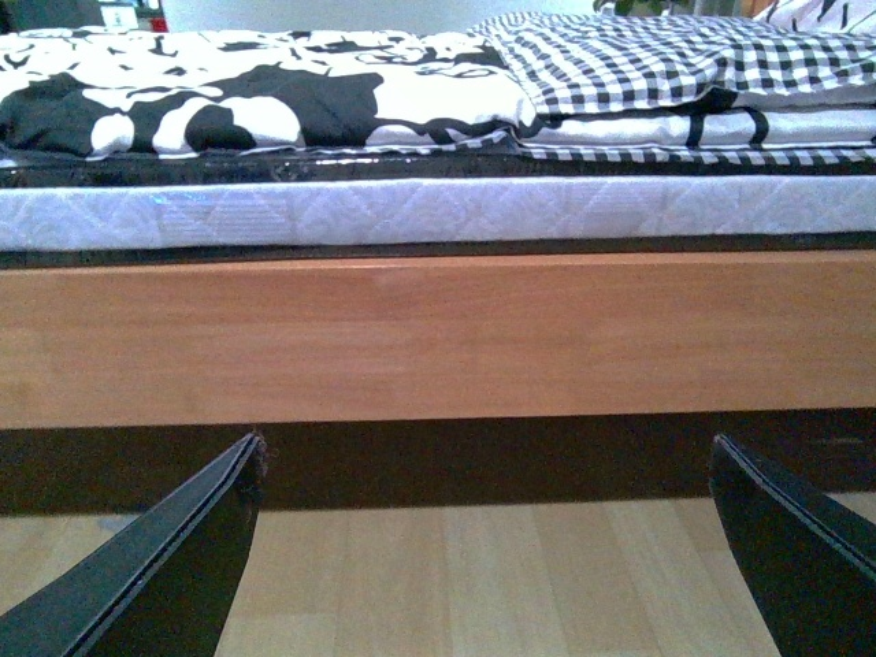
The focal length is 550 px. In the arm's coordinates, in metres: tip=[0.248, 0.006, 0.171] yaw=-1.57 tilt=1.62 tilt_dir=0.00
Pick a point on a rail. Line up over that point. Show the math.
Rail: at (438, 336)
Spot straight below the gripper: below the picture
Offset right in the picture ≈ -0.012 m
Offset up in the picture ≈ 0.356 m
Picture right, in the arm's axes = (cos(yaw), sin(yaw)) = (cos(-1.57), sin(-1.57)) = (0.001, -1.000)
Picture up, in the arm's axes = (-sin(yaw), cos(yaw)) = (1.000, 0.001)
Move = offset right × picture right + offset up × picture up = -0.012 × (0.001, -1.000) + 0.356 × (1.000, 0.001) = (0.356, 0.012) m
New position = tip + move = (0.248, 0.006) + (0.356, 0.012) = (0.604, 0.018) m
Distance to move = √(0.356² + 0.012²) = 0.356 m
Lined up to begin with (within 0.02 m)? 0.356 ≥ 0.02, so no
